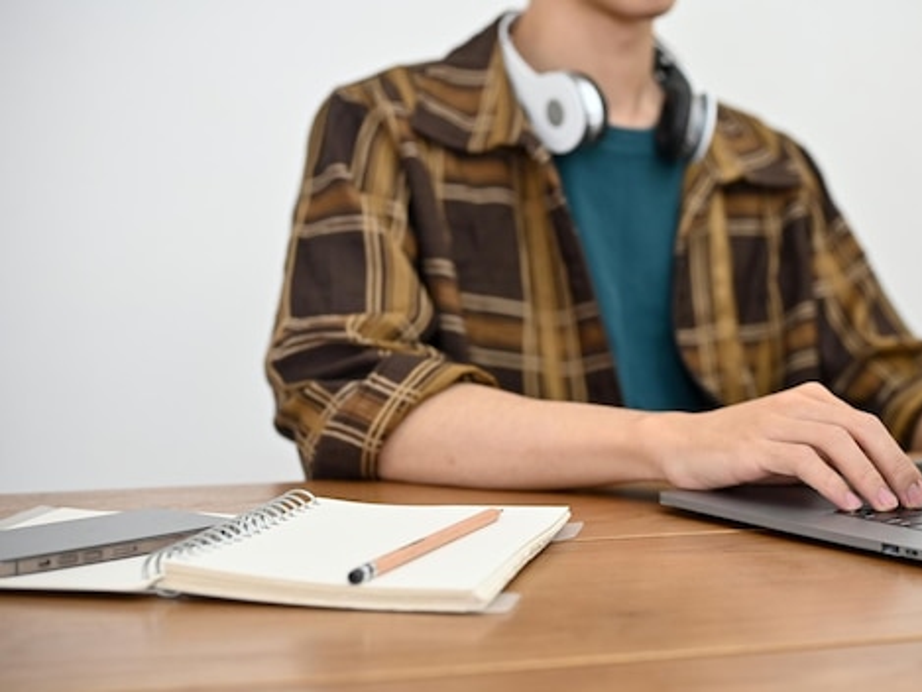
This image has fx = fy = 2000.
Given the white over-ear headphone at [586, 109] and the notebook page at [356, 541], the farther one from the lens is the white over-ear headphone.
